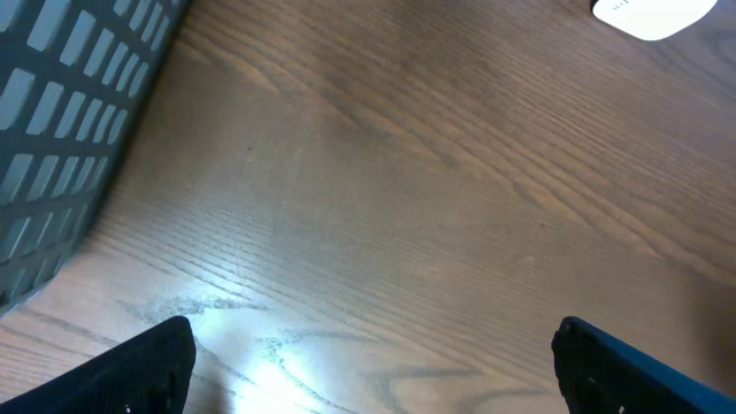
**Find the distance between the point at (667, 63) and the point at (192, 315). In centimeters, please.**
54.6

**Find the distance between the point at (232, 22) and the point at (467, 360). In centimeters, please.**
38.8

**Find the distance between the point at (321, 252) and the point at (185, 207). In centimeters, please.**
12.4

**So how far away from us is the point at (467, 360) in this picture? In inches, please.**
14.9

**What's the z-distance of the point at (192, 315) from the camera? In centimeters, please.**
32.9

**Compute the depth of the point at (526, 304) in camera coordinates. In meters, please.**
0.387

